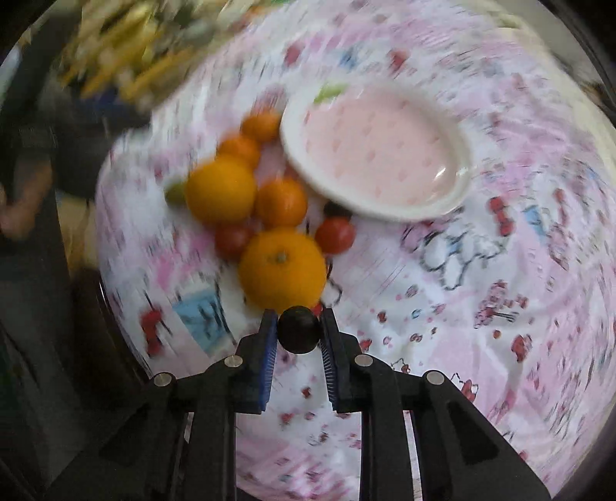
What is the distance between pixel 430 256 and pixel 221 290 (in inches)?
6.48

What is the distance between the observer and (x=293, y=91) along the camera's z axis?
217 millimetres

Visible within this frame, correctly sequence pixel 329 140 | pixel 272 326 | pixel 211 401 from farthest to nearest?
pixel 329 140 > pixel 272 326 > pixel 211 401

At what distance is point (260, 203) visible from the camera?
0.545 feet

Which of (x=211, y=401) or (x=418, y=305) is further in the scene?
(x=418, y=305)

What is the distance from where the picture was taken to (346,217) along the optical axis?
17.4 cm

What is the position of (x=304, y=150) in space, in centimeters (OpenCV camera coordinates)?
(0.5, -8.8, 18.3)

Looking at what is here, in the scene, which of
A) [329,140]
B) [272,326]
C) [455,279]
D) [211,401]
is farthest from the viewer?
[329,140]

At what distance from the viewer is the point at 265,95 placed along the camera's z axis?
0.710 feet

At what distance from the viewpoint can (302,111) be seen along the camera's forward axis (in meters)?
0.189

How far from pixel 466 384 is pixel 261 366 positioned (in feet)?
0.578

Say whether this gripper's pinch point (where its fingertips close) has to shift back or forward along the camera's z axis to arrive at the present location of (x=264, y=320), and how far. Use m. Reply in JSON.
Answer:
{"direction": "back", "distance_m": 0.023}

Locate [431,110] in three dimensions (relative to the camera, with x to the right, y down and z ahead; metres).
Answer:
(0.148, -0.162, 0.196)

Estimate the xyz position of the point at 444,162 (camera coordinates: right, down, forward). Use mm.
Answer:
(147, -95, 192)

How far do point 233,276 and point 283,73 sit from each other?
0.775ft

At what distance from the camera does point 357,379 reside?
7.2cm

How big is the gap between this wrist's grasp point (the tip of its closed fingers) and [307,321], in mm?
19

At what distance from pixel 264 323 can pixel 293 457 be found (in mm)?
119

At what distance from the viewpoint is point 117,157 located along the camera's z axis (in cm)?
20.5

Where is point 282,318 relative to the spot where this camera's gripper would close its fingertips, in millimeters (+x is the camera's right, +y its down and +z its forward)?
(-9, -6, -14)

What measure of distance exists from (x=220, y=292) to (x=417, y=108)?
0.274 metres

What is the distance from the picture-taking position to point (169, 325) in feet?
0.523

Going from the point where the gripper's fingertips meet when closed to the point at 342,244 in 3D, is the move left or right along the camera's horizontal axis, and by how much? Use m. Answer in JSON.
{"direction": "right", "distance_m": 0.029}

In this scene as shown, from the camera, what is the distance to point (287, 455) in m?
0.129

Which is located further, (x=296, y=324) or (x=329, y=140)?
(x=329, y=140)

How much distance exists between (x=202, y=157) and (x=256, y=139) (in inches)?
2.38

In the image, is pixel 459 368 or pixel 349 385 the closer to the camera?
pixel 349 385
